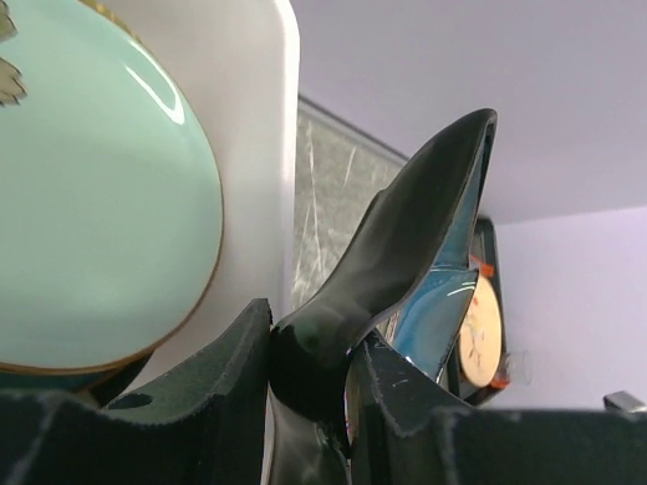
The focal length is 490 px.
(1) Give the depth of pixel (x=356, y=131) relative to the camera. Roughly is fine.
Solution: 27 inches or so.
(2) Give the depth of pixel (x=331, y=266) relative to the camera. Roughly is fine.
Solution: 23 inches or so.
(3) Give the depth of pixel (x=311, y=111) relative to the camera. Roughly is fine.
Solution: 24 inches or so.
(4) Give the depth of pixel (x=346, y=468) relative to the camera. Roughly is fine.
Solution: 5 inches or so.
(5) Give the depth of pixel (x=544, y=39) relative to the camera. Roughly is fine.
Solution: 18 inches or so.
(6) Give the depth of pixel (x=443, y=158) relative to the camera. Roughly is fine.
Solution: 6 inches or so.
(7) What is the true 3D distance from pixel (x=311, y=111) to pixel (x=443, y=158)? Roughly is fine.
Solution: Around 19 inches.
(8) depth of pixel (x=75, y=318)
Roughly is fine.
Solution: 9 inches or so.
